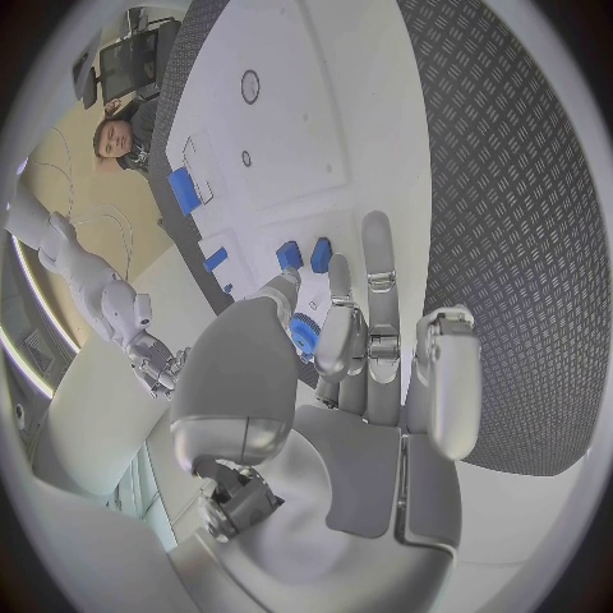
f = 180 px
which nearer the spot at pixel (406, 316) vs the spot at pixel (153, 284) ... The spot at pixel (406, 316)
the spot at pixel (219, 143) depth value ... 6 inches
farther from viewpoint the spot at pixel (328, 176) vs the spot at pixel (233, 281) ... The spot at pixel (233, 281)
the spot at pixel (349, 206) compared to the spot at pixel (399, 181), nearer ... The spot at pixel (399, 181)
